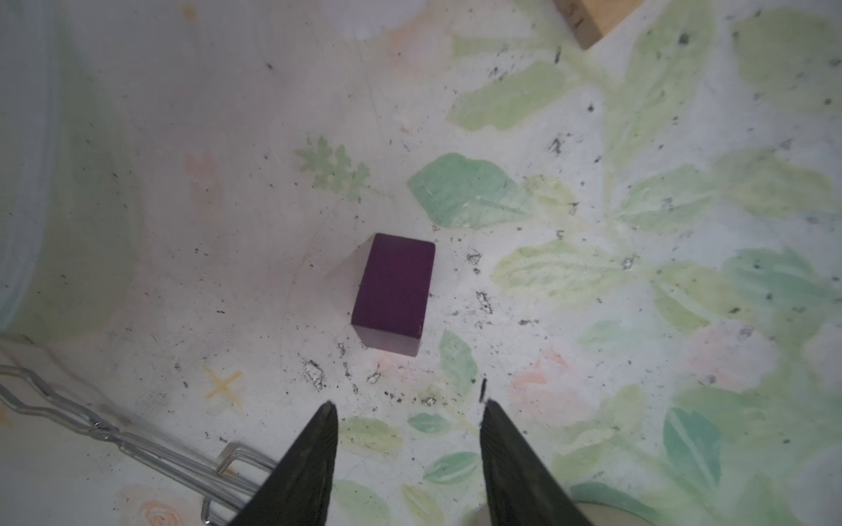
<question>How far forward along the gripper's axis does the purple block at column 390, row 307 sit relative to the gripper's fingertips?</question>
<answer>39 millimetres</answer>
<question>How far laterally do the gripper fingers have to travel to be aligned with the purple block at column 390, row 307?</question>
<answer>7 millimetres left</answer>
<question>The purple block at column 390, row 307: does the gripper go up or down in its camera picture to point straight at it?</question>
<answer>up</answer>
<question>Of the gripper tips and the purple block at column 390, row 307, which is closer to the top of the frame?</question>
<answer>the purple block at column 390, row 307</answer>
